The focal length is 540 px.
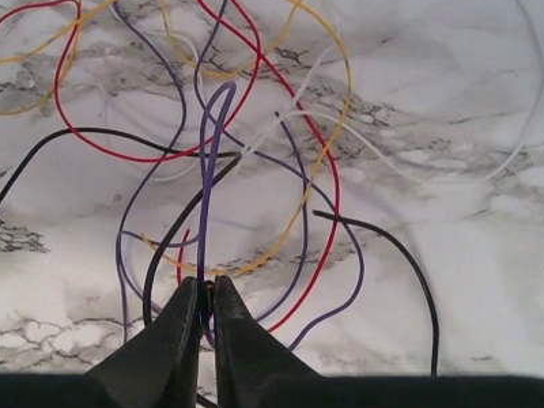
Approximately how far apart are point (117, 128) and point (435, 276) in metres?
0.188

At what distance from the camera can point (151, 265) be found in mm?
291

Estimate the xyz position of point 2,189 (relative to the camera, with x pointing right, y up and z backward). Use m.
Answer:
(-0.167, 0.009, -0.315)

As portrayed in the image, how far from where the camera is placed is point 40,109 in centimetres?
31.4

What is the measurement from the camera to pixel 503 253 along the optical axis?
0.258 meters

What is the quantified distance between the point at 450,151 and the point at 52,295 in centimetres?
23.2

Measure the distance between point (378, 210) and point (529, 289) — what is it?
0.076 m

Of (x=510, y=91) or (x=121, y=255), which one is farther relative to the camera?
(x=121, y=255)

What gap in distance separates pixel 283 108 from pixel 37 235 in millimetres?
164

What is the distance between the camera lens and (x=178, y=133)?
29.2 centimetres

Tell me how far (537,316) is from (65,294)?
24.6 centimetres

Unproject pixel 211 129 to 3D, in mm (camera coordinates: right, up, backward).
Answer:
(-33, 40, -290)

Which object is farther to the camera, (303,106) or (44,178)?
(44,178)

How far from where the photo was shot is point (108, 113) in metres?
0.304

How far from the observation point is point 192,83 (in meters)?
0.295

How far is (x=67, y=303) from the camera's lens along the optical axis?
30.1cm

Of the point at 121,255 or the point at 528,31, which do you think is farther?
the point at 121,255

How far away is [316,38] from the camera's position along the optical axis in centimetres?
28.3

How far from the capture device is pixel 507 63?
0.264 meters

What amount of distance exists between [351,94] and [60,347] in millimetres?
216

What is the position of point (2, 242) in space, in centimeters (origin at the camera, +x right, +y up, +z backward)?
(-16.6, -2.4, -31.2)
